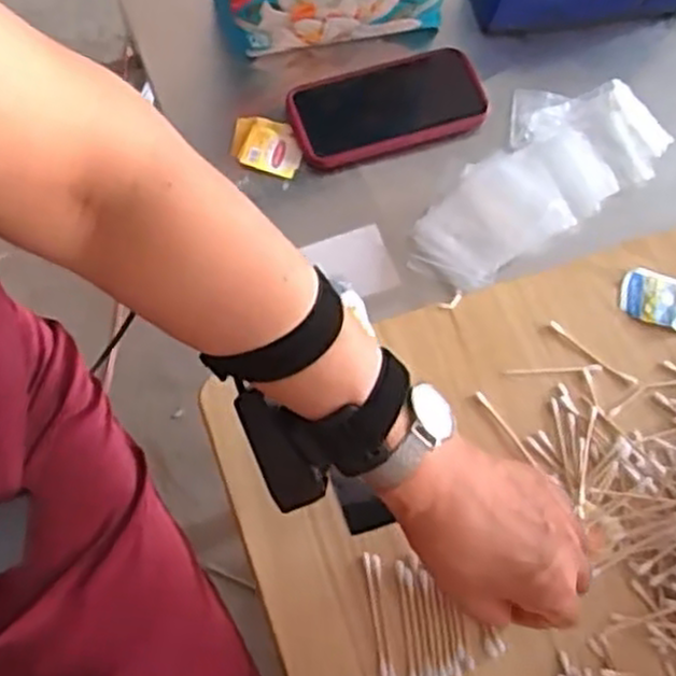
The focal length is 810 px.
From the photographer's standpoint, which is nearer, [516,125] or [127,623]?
[127,623]

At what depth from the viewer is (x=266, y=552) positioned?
526 millimetres

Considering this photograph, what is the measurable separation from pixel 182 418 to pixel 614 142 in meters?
0.655

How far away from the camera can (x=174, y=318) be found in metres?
0.386

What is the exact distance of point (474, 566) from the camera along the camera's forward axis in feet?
1.440

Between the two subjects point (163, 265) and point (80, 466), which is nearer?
point (163, 265)

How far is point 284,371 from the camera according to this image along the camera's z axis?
0.394m

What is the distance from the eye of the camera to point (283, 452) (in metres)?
0.445

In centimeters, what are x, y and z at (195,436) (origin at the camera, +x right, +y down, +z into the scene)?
(-19.0, 13.0, 108.2)

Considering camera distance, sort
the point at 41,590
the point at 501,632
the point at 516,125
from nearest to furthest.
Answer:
1. the point at 41,590
2. the point at 501,632
3. the point at 516,125

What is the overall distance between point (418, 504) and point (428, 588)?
0.406 ft

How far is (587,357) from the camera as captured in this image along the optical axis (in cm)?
59.1

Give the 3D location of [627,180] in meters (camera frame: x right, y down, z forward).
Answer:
(0.254, -0.140, 0.717)

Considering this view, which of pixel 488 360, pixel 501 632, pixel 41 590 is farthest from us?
pixel 488 360

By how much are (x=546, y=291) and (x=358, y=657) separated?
284 mm

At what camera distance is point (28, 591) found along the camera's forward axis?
45.3 centimetres

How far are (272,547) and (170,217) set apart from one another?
259 millimetres

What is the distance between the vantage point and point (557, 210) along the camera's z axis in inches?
26.46

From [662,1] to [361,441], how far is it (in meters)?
0.593

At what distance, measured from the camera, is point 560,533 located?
17.57 inches

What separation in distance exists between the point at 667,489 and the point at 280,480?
263 millimetres

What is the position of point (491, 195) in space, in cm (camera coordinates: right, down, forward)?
(12.8, -12.0, 67.4)

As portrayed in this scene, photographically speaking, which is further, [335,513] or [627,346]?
[627,346]
